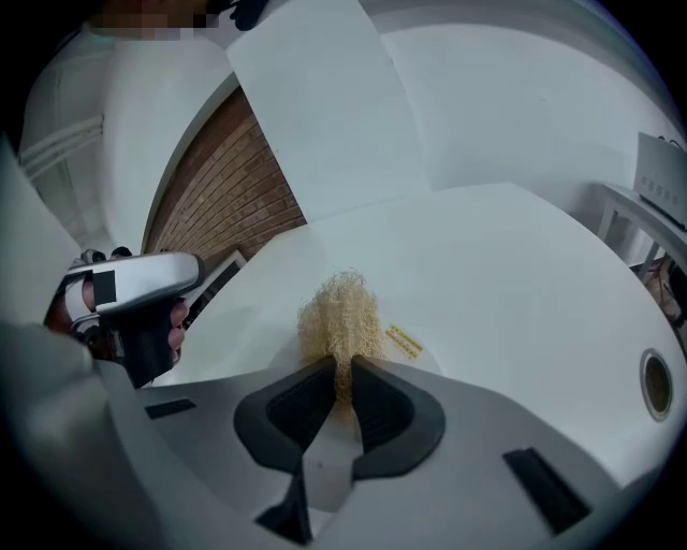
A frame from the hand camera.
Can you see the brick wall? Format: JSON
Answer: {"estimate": true}
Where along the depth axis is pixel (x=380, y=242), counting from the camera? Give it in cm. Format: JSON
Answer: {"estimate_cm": 26.8}
